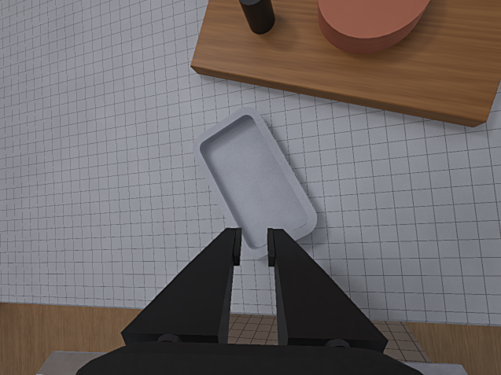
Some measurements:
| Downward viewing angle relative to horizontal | 75 deg |
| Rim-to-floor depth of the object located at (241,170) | 0.3 in |
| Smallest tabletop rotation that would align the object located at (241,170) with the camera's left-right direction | 61 deg |
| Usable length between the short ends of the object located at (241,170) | 2.8 in |
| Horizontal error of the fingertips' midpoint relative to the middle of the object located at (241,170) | 1.1 in |
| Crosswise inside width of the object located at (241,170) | 1.5 in |
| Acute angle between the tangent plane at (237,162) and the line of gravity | 90 deg |
